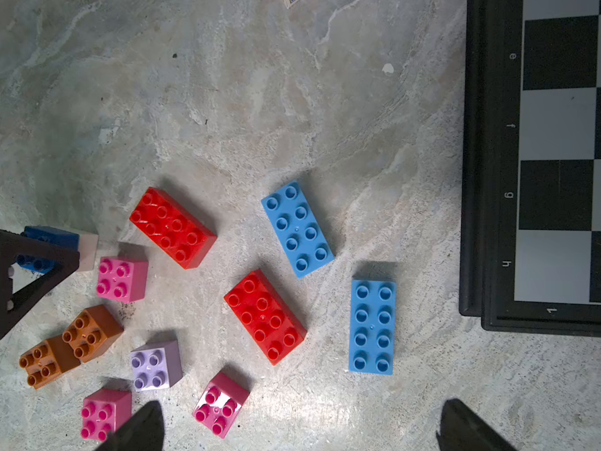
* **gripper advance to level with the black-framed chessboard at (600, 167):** 4.4 inches
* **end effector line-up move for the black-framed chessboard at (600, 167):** right by 6.9 inches and up by 1.9 inches
